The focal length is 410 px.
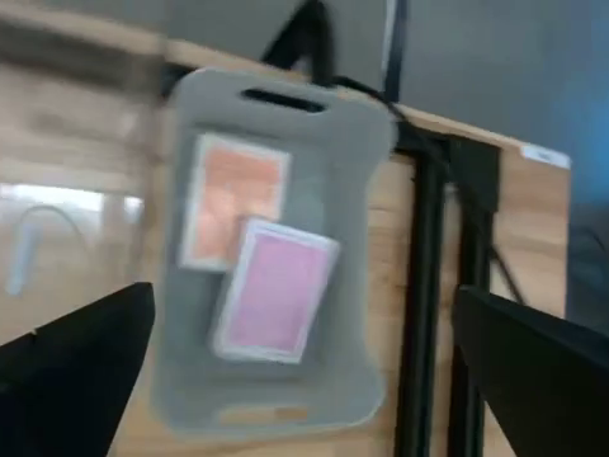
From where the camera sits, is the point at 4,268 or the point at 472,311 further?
the point at 4,268

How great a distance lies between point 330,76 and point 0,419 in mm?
270

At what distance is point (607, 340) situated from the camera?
0.079 m

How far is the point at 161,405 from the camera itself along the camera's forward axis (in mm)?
208

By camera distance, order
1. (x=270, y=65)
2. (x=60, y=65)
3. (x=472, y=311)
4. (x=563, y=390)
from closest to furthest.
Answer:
(x=563, y=390), (x=472, y=311), (x=60, y=65), (x=270, y=65)

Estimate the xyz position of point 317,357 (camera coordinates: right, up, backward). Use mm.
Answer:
(9, -89, -286)

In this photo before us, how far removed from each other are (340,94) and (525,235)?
0.849 feet

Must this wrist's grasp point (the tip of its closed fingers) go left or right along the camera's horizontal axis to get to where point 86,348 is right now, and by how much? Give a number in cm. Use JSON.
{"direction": "left", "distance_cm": 4.0}

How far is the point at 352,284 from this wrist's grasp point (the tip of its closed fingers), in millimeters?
178

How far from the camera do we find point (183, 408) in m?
0.219

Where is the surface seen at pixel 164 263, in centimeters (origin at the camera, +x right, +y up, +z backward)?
(-9.7, -2.4, -27.8)

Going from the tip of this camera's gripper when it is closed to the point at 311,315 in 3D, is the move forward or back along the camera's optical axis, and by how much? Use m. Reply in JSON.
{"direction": "forward", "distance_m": 0.177}

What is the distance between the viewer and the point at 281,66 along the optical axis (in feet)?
1.008

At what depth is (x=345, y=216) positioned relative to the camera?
11.81 inches

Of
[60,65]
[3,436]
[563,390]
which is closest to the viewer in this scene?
[3,436]

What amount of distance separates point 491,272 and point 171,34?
318 mm

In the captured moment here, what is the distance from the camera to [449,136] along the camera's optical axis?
1.198ft

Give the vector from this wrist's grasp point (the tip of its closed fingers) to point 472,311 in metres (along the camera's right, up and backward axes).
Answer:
(0.039, -0.001, 0.008)

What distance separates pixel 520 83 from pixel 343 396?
5.250 ft

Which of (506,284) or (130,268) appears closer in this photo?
(130,268)

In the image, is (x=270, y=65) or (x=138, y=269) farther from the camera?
(x=270, y=65)

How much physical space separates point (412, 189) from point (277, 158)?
136mm

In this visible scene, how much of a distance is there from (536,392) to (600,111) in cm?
201.4

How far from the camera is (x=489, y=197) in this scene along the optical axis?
0.368m

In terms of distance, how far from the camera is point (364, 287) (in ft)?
0.915

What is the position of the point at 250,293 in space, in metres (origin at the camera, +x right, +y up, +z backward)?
(-0.035, -0.042, -0.265)

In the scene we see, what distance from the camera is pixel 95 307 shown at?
0.083 meters
